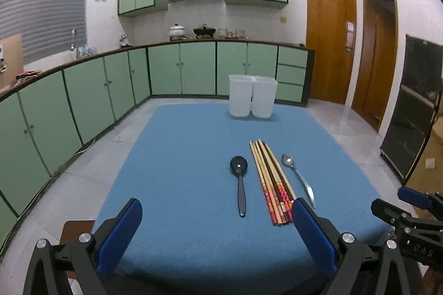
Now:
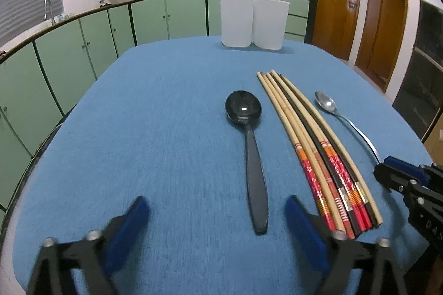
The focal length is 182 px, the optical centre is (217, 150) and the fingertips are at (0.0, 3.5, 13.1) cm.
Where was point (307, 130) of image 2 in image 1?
[270, 176]
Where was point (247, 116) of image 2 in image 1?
[240, 169]
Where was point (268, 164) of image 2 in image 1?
[248, 192]
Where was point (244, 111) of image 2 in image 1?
[239, 167]
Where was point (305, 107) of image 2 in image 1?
[273, 163]
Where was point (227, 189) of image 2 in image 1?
[226, 201]
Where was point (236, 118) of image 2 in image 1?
[234, 170]
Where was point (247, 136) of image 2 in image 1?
[239, 179]
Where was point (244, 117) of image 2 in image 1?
[239, 170]
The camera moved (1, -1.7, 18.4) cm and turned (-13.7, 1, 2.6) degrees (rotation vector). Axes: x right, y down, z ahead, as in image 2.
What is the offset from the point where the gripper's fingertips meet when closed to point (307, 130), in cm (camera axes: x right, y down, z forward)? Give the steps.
Match in image 1: (270, 176)
Lens distortion: small
With the camera's turn undone = (270, 176) rotated by (13.7, -1, -2.6) degrees = (266, 130)
Shift in x = 266 − 307 = -41 px
Pixels from centre = 266 − 217 = 49 px
Depth = (focal length × move right − pixels from centre × move ahead) ÷ shift = (182 × 1 − 49 × 18.4) ÷ (-41) = (182 − 901.6) ÷ (-41) = -719.6 ÷ (-41) = 17.6 cm
Right of the camera ≈ 9.6 cm
Down from the camera ≈ -2.2 cm
Offset = (right, down, depth) − fingertips = (9.6, -2.2, 17.6) − (0.0, 3.5, 13.1) = (9.6, -5.7, 4.5) cm
Between the fingers? no
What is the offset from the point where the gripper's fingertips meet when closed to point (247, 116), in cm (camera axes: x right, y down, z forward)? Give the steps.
Match in image 1: (240, 169)
Lens distortion: too large to triangulate
Depth ≈ 16.7 cm
Right of the camera ≈ 2.9 cm
Down from the camera ≈ -3.2 cm
Offset = (right, down, depth) − fingertips = (2.9, -3.2, 16.7) − (0.0, 3.5, 13.1) = (2.9, -6.7, 3.6) cm
Between the fingers? no
